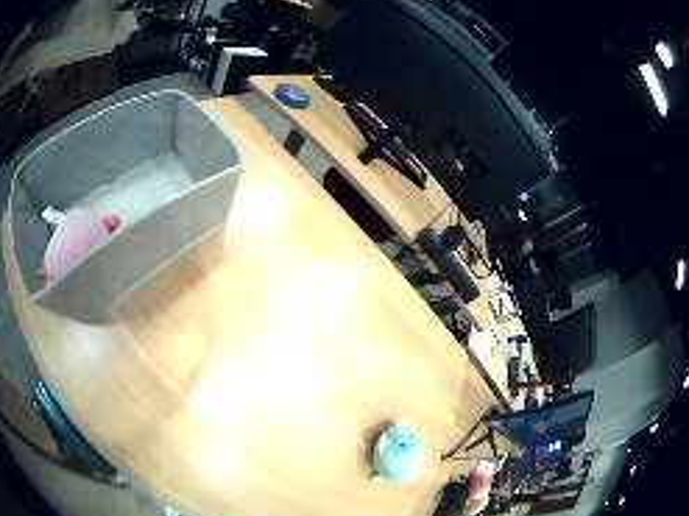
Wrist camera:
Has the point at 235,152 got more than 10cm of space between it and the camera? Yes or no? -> yes
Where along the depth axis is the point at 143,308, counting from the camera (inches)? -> I'd estimate 9.4in.
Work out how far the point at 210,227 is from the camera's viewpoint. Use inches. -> Maybe 12.8in.
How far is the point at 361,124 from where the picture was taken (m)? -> Roughly 0.693m.
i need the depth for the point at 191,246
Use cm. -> Roughly 31.5cm.
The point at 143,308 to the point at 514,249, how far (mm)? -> 3476mm or so.
